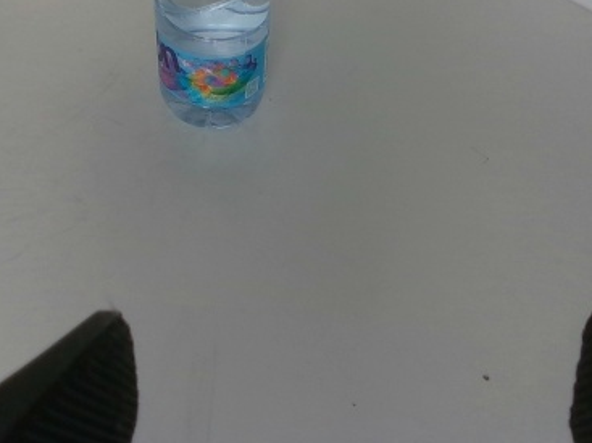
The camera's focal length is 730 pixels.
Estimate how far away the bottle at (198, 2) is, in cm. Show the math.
True size ≈ 6.3 cm
Opposite edges: (155, 2), (270, 2)
Apparent size = 270 − 155 = 115 px
Distance from the camera = focal length × true size / apparent size = 730 × 6.3 / 115 = 40.0 cm
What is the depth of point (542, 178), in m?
0.463
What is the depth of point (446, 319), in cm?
38.6
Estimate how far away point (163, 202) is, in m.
0.415
